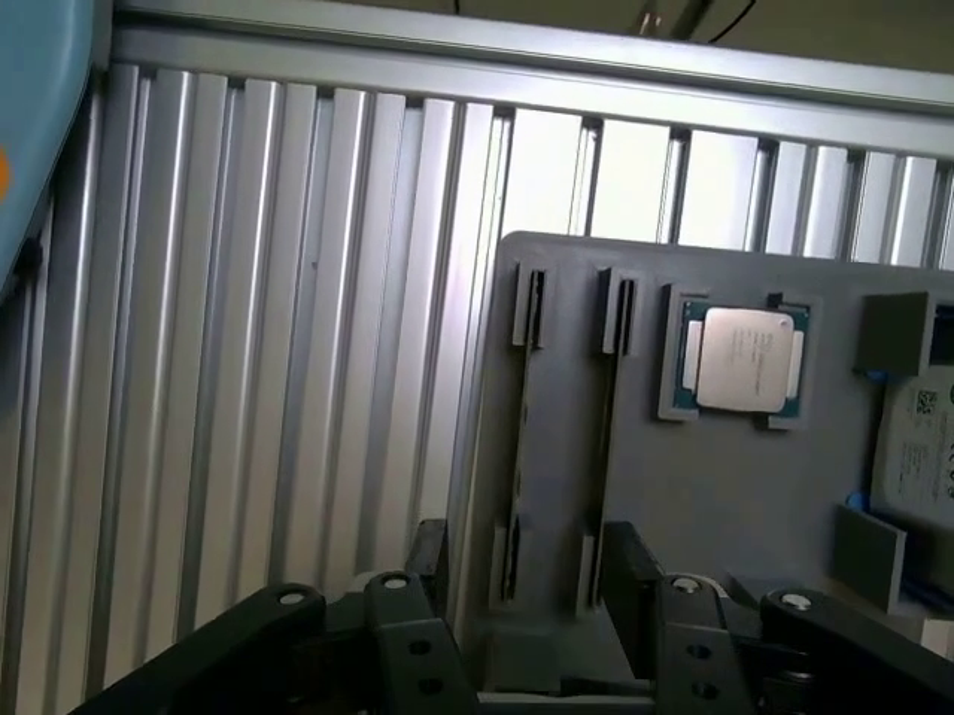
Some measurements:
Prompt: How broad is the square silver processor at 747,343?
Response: 3.8 cm

